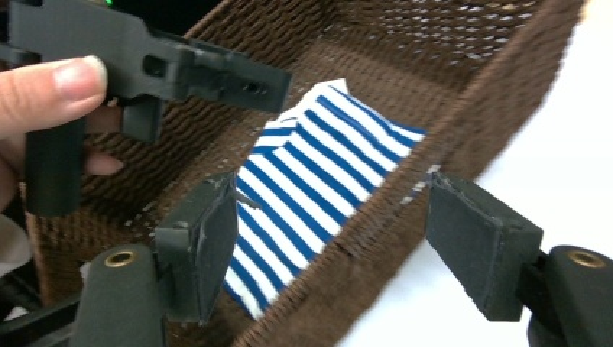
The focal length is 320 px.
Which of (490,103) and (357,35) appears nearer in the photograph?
(490,103)

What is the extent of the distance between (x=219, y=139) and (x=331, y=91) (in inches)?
6.28

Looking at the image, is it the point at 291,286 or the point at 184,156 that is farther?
the point at 184,156

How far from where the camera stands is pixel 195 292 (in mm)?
69

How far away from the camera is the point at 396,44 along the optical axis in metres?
0.354

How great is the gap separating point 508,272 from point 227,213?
0.071 m

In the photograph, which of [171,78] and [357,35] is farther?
[357,35]

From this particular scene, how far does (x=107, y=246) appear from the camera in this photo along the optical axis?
0.296m

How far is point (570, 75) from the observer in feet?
0.870

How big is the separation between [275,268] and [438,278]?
0.123 m

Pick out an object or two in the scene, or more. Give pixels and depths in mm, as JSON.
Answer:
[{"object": "white board", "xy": [550, 145], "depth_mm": 245}]

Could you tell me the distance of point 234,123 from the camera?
0.389 meters

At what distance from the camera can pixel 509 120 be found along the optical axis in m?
0.225

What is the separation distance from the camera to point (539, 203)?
0.748ft

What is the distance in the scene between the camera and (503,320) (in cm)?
7.4

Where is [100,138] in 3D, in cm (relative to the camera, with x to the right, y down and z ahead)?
(-19.5, -3.3, 29.6)

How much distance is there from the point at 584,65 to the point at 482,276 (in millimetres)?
296

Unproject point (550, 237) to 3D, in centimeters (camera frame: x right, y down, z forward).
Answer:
(16.9, 4.5, 21.5)
